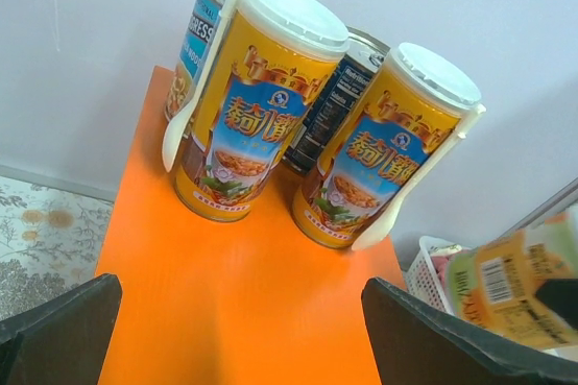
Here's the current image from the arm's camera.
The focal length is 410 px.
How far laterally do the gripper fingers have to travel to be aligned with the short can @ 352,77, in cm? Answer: 8.5 right
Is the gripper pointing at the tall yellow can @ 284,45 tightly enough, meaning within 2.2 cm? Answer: no
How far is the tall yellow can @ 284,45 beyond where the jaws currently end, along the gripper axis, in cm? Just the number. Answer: 12.1
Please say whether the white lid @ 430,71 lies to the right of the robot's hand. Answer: yes
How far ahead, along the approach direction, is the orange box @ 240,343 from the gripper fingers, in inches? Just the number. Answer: 0.9
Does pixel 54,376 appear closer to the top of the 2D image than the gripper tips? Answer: no
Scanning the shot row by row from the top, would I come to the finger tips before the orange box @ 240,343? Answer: yes
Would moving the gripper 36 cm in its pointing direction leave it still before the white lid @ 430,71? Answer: no
